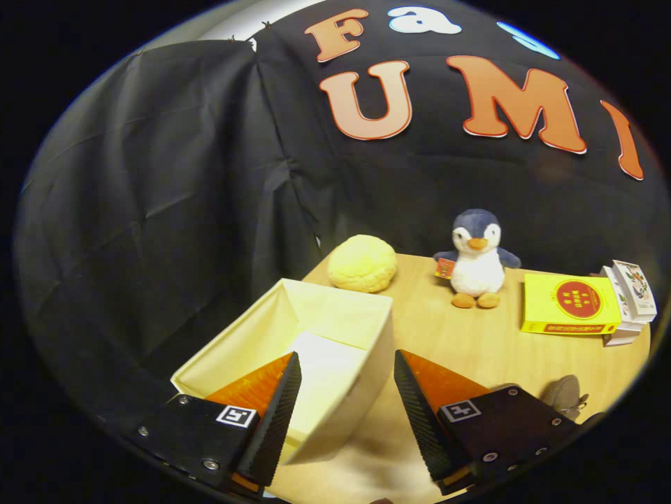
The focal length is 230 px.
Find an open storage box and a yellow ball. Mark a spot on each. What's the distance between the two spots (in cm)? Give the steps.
Open storage box: pixel (345, 319), depth ~ 35.2 cm
Yellow ball: pixel (363, 263), depth ~ 49.4 cm
Offset in the image plane ~ 10.7 cm
Depth offset = 49.4 - 35.2 = 14.2 cm
Straight-line distance = sqrt(offset in the image plane**2 + depth offset**2) = sqrt(10.7**2 + 14.2**2) = 17.8 cm
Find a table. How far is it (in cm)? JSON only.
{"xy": [450, 343], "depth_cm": 37.4}
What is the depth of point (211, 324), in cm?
69.6
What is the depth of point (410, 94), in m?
0.452
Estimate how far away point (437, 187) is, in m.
0.616
